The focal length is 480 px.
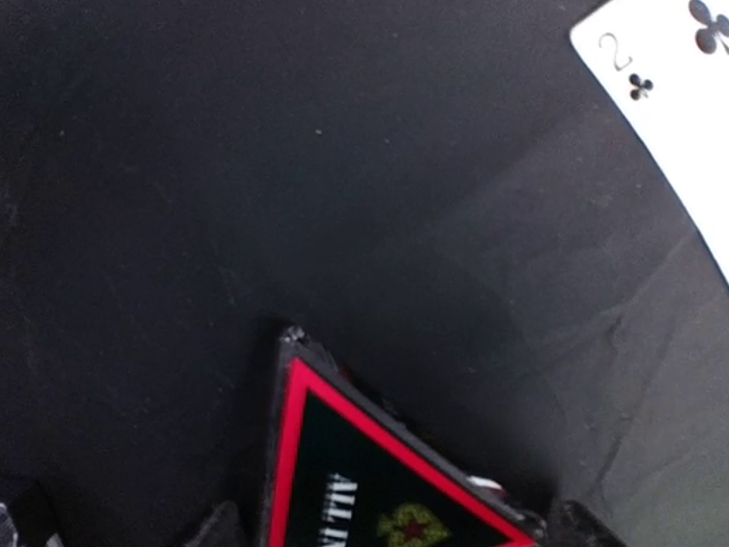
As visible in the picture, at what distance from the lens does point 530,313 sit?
0.09m

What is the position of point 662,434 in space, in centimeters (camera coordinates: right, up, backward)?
(6.6, -3.6, -8.8)

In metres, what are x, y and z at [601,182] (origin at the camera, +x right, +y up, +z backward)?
(0.046, 0.018, -0.084)

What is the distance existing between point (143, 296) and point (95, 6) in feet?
0.22

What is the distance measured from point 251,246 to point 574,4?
81 mm

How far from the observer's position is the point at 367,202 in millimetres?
87

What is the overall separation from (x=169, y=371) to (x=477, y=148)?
74mm

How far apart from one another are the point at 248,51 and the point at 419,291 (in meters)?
0.06

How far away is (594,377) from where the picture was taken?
8.8cm

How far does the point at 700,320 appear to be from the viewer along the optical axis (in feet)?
0.28

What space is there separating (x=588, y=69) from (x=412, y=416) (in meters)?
0.08

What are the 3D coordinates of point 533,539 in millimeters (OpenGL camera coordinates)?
(35, -56, -86)

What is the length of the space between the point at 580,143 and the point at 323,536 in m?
0.09

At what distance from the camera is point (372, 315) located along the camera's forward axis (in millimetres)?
88

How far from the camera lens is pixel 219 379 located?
0.298 feet

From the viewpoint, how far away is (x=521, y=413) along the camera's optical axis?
8.9 cm

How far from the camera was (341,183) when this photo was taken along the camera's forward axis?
0.285 ft

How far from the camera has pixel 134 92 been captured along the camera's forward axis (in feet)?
0.28
